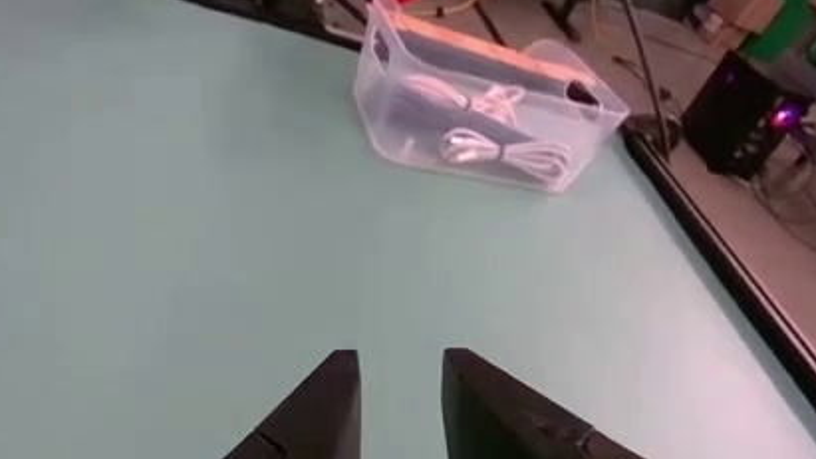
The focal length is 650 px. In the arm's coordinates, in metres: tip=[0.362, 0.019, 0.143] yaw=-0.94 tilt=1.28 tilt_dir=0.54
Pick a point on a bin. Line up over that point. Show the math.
Bin: pixel (406, 66)
Where the gripper would land: below the picture
Error right in the picture ≈ 0.051 m
Error up in the picture ≈ 0.376 m
Picture right, in the arm's axes = (cos(yaw), sin(yaw)) = (cos(-0.94), sin(-0.94)) = (0.590, -0.808)
Picture up, in the arm's axes = (-sin(yaw), cos(yaw)) = (0.808, 0.590)
Move = error right · picture right + error up · picture up = 0.051 · (0.590, -0.808) + 0.376 · (0.808, 0.590) = (0.334, 0.181) m
Target = tip + move = (0.362, 0.019) + (0.334, 0.181) = (0.696, 0.200) m
Length of the move = √(0.334² + 0.181²) = 0.380 m
Already lined up (within 0.02 m)? 0.380 ≥ 0.02, so no
